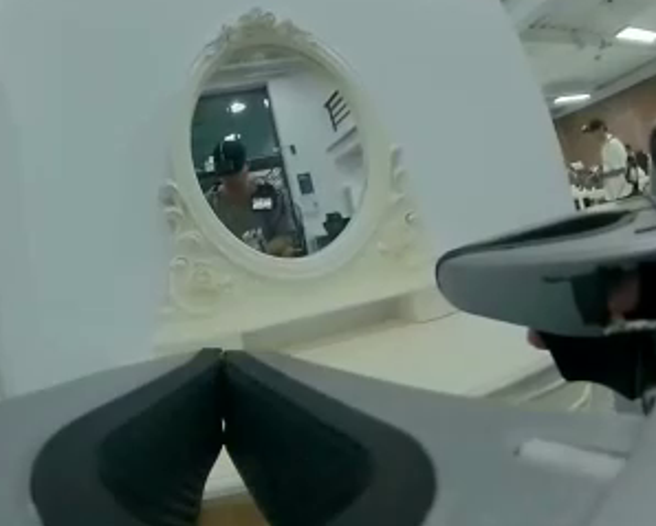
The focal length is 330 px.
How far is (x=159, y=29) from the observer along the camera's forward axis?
2.209ft

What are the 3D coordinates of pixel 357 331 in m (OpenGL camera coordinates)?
(0.071, -0.159, -0.816)

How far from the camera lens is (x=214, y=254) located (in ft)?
2.426

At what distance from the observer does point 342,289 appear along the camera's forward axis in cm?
84.2

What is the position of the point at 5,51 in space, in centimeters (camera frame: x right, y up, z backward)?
(-88.8, 58.3, -52.0)

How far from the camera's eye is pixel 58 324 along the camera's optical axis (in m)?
0.643

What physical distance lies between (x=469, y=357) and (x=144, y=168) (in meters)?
0.783

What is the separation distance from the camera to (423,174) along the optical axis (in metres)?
0.931

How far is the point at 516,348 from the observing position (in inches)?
22.70

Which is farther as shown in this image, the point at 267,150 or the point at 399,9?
the point at 399,9

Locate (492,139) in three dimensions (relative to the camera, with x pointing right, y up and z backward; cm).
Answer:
(53.7, 36.3, -102.4)

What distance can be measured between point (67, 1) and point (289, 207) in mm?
921

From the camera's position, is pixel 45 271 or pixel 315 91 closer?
pixel 45 271

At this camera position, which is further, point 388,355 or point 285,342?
point 285,342

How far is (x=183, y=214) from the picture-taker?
709mm

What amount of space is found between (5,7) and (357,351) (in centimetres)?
139.0

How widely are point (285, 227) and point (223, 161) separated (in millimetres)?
230

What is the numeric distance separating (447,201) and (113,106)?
0.948 metres

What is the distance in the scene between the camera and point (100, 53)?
0.625 meters

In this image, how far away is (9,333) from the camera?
59.9cm

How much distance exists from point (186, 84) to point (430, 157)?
0.701m
